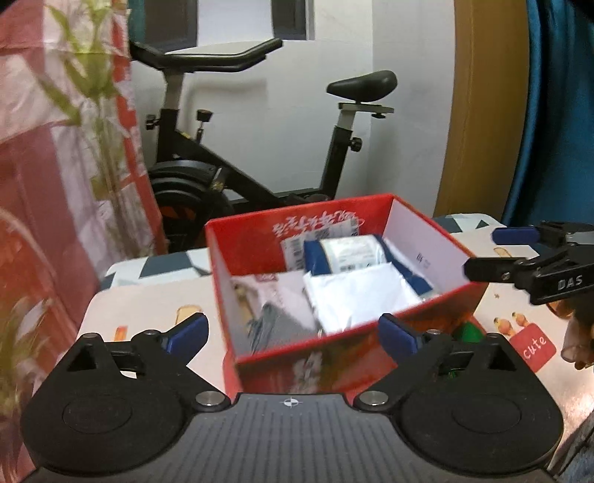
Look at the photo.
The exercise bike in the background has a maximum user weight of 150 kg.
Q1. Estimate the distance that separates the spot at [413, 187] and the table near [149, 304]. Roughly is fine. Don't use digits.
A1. Thirty-six inches.

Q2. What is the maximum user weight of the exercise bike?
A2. 150 kg

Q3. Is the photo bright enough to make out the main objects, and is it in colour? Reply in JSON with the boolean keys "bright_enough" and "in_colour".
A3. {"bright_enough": true, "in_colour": true}

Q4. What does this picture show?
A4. An open red box holding several packets sits on a patterned table in front of a black gripper, with an exercise bike and curtains in the background.

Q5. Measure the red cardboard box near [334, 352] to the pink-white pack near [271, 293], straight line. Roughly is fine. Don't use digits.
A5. Six inches.

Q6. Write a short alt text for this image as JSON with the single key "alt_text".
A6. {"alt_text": "Gripper's view of an open red box of packets on a table, with an exercise bike behind it"}

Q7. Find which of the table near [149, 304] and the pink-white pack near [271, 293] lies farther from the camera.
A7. The table.

